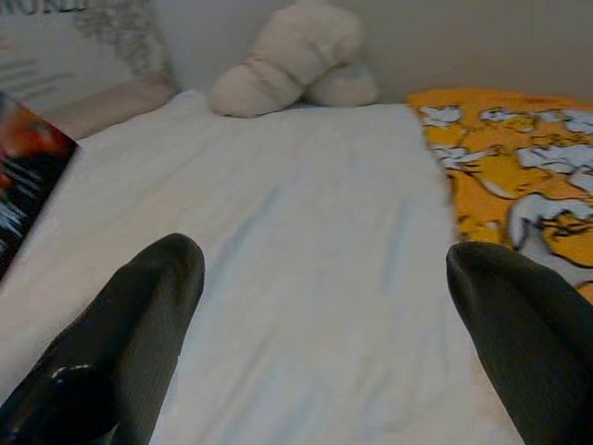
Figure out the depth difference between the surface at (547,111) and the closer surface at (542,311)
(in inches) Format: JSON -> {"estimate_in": 32.0}
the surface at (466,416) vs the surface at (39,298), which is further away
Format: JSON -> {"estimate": "surface at (39,298)"}
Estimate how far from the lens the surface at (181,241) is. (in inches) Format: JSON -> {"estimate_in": 3.8}
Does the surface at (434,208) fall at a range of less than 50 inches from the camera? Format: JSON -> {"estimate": true}
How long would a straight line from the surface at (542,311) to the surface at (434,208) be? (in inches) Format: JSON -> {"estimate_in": 18.7}
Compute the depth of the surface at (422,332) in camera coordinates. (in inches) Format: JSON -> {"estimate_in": 12.7}
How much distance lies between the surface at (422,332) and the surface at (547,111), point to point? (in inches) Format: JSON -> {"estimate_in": 31.9}
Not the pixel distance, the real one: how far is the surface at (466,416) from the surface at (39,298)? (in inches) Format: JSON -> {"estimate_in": 15.3}
